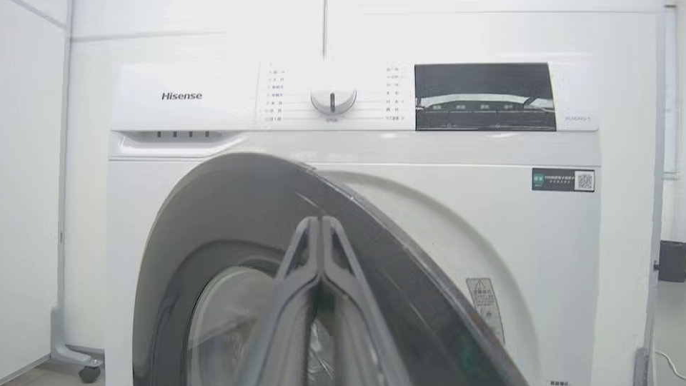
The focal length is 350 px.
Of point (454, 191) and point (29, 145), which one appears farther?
point (29, 145)

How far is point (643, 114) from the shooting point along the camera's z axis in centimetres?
99.5

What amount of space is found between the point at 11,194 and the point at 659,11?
1.910 m

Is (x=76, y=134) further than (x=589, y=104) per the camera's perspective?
Yes

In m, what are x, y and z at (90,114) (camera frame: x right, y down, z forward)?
(-0.840, -0.259, 1.090)

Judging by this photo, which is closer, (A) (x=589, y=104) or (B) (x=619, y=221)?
(A) (x=589, y=104)

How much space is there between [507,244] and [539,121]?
0.135 meters

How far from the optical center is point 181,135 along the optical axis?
41.5 cm

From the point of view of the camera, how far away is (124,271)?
0.412 m

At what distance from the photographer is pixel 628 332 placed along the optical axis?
1062 millimetres

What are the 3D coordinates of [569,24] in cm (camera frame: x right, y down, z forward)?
(62.9, -46.8, 98.3)

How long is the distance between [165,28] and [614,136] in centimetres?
136.2

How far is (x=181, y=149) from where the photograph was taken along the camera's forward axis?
413mm

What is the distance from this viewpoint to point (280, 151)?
0.401 m

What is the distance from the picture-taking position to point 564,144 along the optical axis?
0.383 m

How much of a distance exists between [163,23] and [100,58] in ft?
0.826

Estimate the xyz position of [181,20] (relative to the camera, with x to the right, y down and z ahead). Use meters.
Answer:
(-0.508, -0.542, 1.037)

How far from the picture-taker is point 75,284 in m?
1.128

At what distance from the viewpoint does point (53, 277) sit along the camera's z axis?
1.129 meters

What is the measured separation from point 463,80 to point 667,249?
11.447 feet

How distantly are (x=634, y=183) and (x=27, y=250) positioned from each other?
181.0 cm
